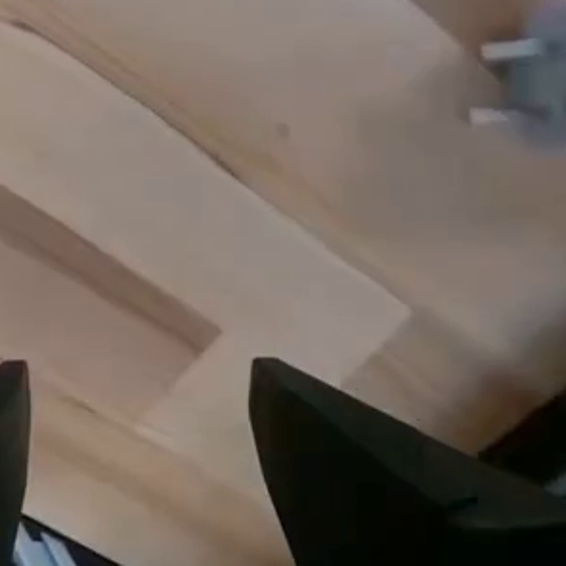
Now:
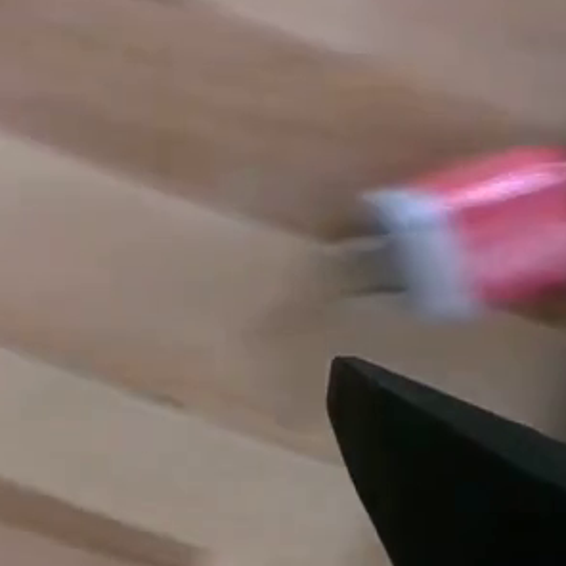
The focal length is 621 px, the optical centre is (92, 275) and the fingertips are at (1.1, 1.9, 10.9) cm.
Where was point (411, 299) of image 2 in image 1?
[545, 127]
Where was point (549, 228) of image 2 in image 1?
out of view
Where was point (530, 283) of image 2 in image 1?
out of view
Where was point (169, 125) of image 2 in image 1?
out of view
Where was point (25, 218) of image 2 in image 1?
out of view
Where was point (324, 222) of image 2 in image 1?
[488, 23]
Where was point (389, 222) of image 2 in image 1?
out of view
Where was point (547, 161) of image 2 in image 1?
out of view
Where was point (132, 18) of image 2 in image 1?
out of view
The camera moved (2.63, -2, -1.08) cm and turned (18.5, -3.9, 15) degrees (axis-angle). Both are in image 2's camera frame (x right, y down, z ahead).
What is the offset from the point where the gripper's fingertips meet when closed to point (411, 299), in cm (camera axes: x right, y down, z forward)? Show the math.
Same point in image 1: (545, 127)
Lens distortion: small
With the camera's turn undone = (545, 127) rotated by (-18.5, 3.9, -15) degrees = (557, 209)
Disparity in x = 557 - 411 = 146 px
Pixels from centre = 557 - 92 = 465 px
Depth = (focal length · move right - pixels from centre · move ahead) / disparity = (621 · 2.63 - 465 · (-1.08)) / 146 = (1633.23 - (-502.2)) / 146 = 2135.43 / 146 = 14.6 cm
Right of the camera = (x - centre x) · depth / focal length = (411 - 92) · 14.6 / 621 = 7.5 cm
Down from the camera = (y - centre y) · depth / focal length = (299 - 275) · 14.6 / 621 = 0.6 cm
Offset = (right, down, depth) - fingertips = (7.5, 0.6, 14.6) - (1.1, 1.9, 10.9) = (6.4, -1.3, 3.7) cm
Is that point where the fingertips would close? no
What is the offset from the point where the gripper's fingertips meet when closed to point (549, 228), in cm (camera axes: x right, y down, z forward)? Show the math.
Same point in image 1: out of view, so can't triangulate
Estimated depth ≈ 12.7 cm
Right of the camera ≈ 9.5 cm
Down from the camera ≈ -1.0 cm
Offset = (right, down, depth) - fingertips = (9.5, -1.0, 12.7) - (1.1, 1.9, 10.9) = (8.4, -2.9, 1.8) cm
Is that point where the fingertips would close? no
